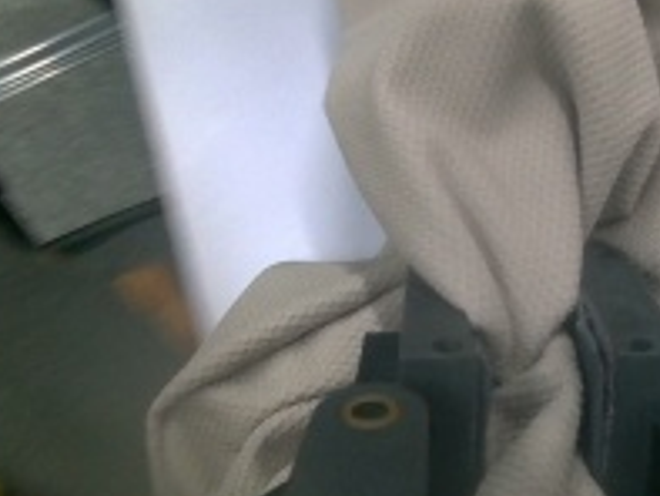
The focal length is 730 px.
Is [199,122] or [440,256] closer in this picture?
[440,256]

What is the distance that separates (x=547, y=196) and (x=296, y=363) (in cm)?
3.9

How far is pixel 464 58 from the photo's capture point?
90 millimetres

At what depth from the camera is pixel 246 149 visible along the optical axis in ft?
0.479

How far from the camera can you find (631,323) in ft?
0.246

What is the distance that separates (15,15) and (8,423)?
4.735 feet

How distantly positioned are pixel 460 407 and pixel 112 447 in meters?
0.167

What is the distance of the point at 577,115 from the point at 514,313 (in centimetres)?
2.7

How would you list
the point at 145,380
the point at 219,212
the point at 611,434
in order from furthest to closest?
the point at 145,380 → the point at 219,212 → the point at 611,434

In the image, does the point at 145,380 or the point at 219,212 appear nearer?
the point at 219,212

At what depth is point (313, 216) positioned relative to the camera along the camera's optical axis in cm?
13.5

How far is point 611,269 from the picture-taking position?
8.7 centimetres

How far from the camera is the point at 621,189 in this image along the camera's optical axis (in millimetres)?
93

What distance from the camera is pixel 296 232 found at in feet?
0.439

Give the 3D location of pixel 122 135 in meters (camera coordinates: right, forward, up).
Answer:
(-0.332, 1.261, 0.184)

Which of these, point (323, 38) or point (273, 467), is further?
point (323, 38)

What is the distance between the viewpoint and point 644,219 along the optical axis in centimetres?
9.2

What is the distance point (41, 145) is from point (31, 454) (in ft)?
3.825

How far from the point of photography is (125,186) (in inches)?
47.39

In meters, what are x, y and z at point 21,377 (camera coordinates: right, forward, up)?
(-0.090, 0.233, -0.039)

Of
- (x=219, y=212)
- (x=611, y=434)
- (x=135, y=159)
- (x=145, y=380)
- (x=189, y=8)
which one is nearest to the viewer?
(x=611, y=434)

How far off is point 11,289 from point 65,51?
126.1 cm

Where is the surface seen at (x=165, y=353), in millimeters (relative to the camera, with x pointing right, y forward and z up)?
(-49, 236, -33)
